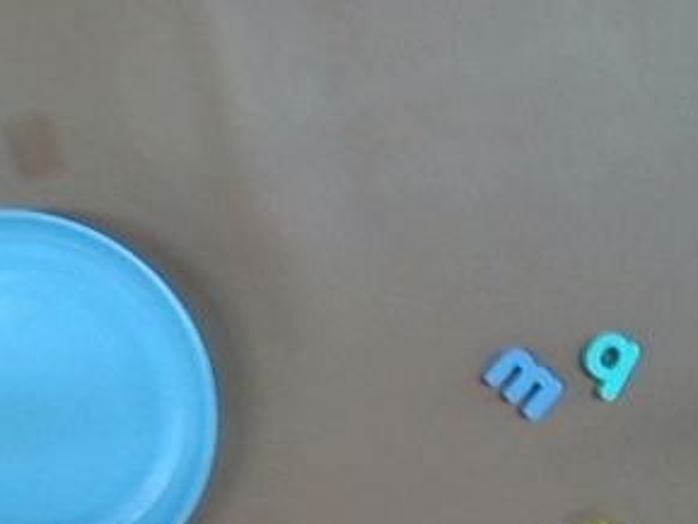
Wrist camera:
Measured from the camera, point (x=194, y=406) is 0.46 m away.
Straight-line distance, point (x=194, y=406) to point (x=370, y=216): 0.13 m.
distance from point (x=336, y=61) to point (x=595, y=167) is roughly 0.14 m
The z-distance from the camera to point (x=317, y=196) is 0.48 m.
The camera is separated from point (x=370, y=216) by 0.48 m.
From where the picture was taken, point (x=339, y=88) is about 0.48 m away.
A string stretched from point (x=317, y=196) to point (x=339, y=88) would measure 0.05 m.
